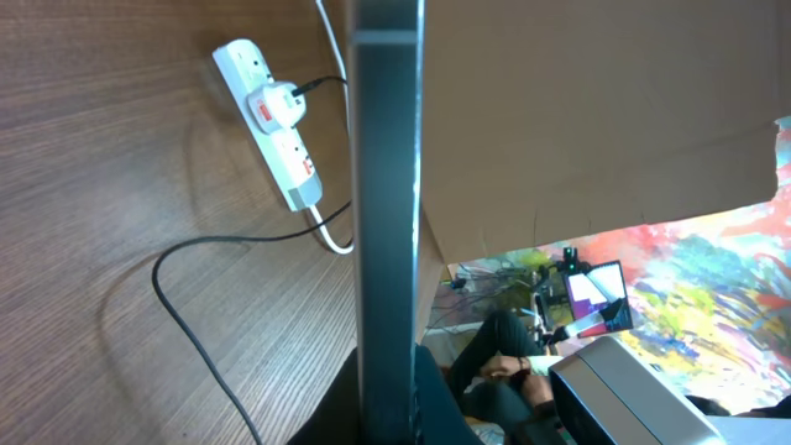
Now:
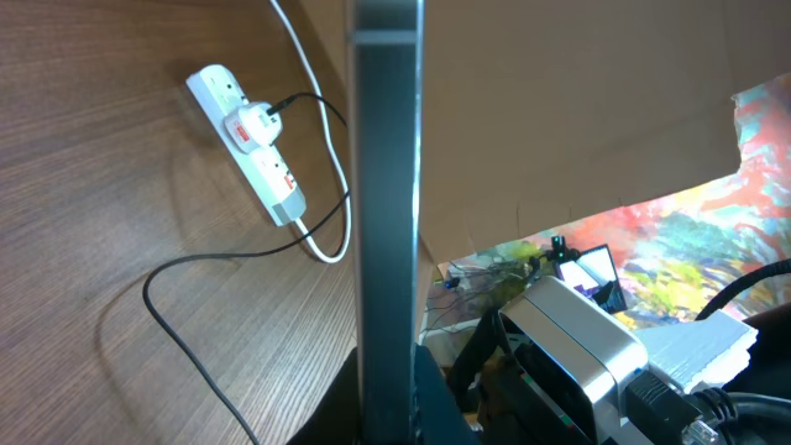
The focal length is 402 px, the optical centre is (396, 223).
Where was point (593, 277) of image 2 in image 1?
[602, 292]
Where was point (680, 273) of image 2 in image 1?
[692, 297]
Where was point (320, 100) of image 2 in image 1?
[345, 85]
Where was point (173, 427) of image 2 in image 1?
[168, 408]
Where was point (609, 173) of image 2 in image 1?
[635, 189]
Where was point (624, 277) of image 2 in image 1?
[633, 295]
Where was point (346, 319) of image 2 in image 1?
[352, 312]
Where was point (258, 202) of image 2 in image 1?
[275, 184]
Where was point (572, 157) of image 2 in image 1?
[599, 169]
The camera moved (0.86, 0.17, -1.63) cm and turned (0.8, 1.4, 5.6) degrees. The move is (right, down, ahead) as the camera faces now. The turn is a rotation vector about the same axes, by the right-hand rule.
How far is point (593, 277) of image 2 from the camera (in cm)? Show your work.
Match in image 1: (602, 292)
Lens distortion: small
With the camera's turn undone = (602, 292) rotated by (-0.8, -1.4, -5.6) degrees = (596, 277)
Disparity in x = 596 - 593 = 3 px, too small to triangulate
Depth ≈ 239.4 cm
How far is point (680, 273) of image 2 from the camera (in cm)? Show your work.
Match in image 1: (692, 297)
Lens distortion: small
With the camera's turn undone = (692, 297) rotated by (-0.8, -1.4, -5.6) degrees = (684, 273)
Disparity in x = 684 - 680 = 4 px, too small to triangulate
Depth ≈ 240.9 cm
